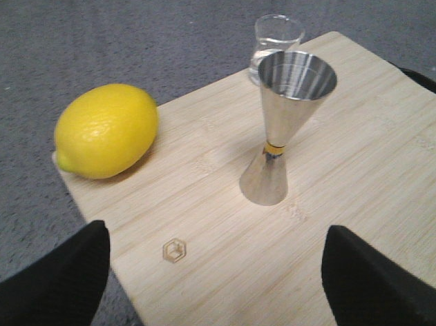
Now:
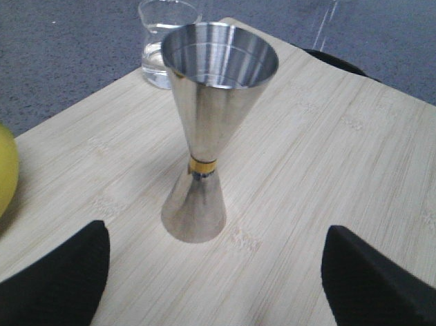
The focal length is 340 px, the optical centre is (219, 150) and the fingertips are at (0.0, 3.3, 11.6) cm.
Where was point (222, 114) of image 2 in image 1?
[290, 116]
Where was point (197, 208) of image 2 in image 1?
[265, 180]
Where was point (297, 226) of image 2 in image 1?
[343, 213]
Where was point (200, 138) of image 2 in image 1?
[274, 130]
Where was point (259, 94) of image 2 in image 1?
[318, 106]
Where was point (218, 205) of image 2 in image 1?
[281, 181]
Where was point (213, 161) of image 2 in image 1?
[282, 147]
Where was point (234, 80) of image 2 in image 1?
[306, 91]
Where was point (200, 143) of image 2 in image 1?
[274, 133]
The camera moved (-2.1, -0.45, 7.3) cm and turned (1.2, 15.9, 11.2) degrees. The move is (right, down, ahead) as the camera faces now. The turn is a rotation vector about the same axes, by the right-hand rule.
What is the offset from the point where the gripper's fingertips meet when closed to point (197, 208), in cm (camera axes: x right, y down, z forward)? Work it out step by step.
Match in image 1: (265, 180)
Lens distortion: small
Corrected for the turn = (265, 180) rotated by (-1.2, -15.9, -11.2) degrees = (176, 187)
Shift in x = 176 - 197 = -21 px
Pixels from centre = 176 - 219 = -43 px
Depth = (focal length * move right - pixels from centre * move ahead) / shift = (340 * (-2.1) - (-43) * 7.3) / (-21) = (-714 - (-313.9)) / (-21) = -400.1 / (-21) = 19.1 cm
Right of the camera = (x - centre x) * depth / focal length = (197 - 219) * 19.1 / 340 = -1.2 cm
Down from the camera = (y - centre y) * depth / focal length = (208 - 150) * 19.1 / 340 = 3.3 cm
From the fingertips = (right, down, depth) - fingertips = (-1.2, 3.3, 19.1) - (0.0, 3.3, 11.6) = (-1.2, 0.0, 7.5) cm
Is that point where the fingertips would close? no
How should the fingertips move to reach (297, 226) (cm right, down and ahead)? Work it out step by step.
Match in image 1: (343, 213)
Lens distortion: small
Corrected for the turn = (343, 213) rotated by (-1.2, -15.9, -11.2) degrees = (254, 201)
Shift in x = 254 - 297 = -43 px
Pixels from centre = 254 - 219 = 35 px
Depth = (focal length * move right - pixels from centre * move ahead) / shift = (340 * (-2.1) - 35 * 7.3) / (-43) = (-714 - 255.5) / (-43) = -969.5 / (-43) = 22.5 cm
Right of the camera = (x - centre x) * depth / focal length = (297 - 219) * 22.5 / 340 = 5.2 cm
Down from the camera = (y - centre y) * depth / focal length = (226 - 150) * 22.5 / 340 = 5.0 cm
From the fingertips = (right, down, depth) - fingertips = (5.2, 5.0, 22.5) - (0.0, 3.3, 11.6) = (5.2, 1.7, 10.9) cm
Is that point where the fingertips would close? no
